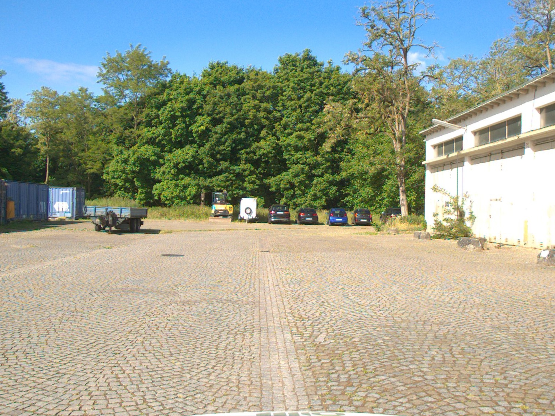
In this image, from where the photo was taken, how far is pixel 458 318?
7.73m

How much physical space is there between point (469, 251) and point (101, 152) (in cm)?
5264

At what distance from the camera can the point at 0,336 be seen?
645 cm

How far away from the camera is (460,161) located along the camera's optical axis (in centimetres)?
2774

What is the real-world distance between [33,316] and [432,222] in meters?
27.4

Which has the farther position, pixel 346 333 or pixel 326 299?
pixel 326 299

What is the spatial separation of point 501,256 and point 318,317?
11.5 metres

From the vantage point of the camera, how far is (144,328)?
22.8 feet

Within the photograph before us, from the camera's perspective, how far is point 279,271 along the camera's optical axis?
1406 centimetres

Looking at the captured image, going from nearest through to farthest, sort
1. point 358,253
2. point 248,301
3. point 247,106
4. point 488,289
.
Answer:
point 248,301, point 488,289, point 358,253, point 247,106

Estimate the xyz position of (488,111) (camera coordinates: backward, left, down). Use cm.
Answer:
(-2401, -900, -394)

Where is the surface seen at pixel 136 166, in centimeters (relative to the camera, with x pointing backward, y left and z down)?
(-5932, 1498, -424)

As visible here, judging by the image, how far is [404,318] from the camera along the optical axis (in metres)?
7.66

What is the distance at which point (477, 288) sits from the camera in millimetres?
10555

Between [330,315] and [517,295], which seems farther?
[517,295]

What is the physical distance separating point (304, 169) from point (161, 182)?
63.7 ft

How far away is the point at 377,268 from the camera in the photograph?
14.3 m

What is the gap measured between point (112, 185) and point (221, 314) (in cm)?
6130

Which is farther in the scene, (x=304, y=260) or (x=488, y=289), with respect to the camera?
(x=304, y=260)

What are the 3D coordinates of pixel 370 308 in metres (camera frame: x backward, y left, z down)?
(-8.55, -1.42, 1.46)

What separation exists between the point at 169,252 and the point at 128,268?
5185mm

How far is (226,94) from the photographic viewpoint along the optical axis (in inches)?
2430

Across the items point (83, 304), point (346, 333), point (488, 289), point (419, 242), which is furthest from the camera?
point (419, 242)
